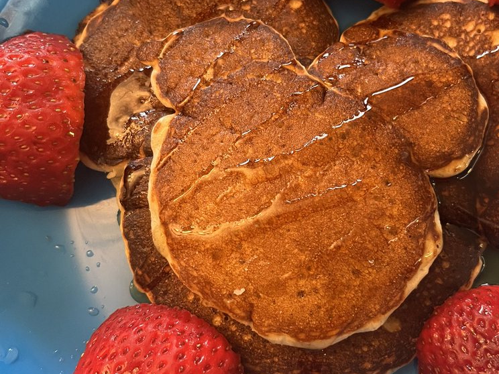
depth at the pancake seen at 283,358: 6.7 in.
